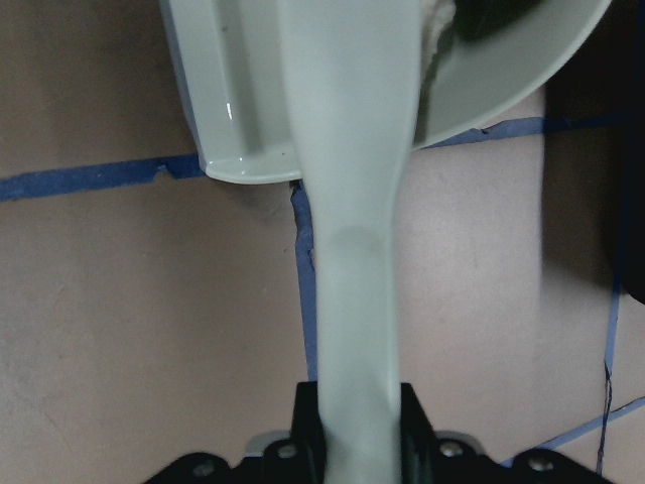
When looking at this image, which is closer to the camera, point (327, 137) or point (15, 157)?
point (327, 137)

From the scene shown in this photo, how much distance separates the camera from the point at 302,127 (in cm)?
13.4

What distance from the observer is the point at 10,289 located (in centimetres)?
18.7

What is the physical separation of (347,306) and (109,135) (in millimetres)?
125

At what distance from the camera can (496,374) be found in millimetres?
311

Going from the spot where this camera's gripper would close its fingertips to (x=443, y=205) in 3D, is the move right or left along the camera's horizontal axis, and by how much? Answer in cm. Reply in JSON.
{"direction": "right", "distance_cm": 5.4}

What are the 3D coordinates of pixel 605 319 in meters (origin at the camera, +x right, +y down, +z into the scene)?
(0.206, 0.055, 0.344)

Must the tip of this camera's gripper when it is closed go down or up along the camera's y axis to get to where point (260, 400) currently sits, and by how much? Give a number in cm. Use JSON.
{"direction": "down", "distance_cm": 2.4}

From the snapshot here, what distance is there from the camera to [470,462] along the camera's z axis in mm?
108

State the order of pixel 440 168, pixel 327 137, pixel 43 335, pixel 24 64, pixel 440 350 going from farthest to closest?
pixel 440 350, pixel 440 168, pixel 43 335, pixel 24 64, pixel 327 137

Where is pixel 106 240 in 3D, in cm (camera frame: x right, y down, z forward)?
(-9.2, -0.1, 19.7)

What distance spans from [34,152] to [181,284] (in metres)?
0.08

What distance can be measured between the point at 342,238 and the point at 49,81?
5.16 inches

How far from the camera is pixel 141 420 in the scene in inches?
8.71

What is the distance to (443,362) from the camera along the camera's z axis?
0.949 feet

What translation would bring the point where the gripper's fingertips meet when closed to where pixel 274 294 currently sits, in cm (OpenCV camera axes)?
(-3.8, -3.2, 7.3)

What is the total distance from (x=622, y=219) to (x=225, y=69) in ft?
0.94

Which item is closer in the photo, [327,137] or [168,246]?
[327,137]

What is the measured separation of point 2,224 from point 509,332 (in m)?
0.28

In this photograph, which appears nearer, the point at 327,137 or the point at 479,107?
the point at 327,137

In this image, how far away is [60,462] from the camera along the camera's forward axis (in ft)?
0.69

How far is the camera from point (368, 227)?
133mm

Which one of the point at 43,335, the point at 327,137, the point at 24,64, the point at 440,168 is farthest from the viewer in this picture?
the point at 440,168

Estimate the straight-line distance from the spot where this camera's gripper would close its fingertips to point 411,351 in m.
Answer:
0.12

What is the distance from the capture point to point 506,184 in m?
0.28

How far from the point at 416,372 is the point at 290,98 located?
7.88 inches

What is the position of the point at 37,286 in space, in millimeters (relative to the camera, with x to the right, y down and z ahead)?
(-117, 18, 191)
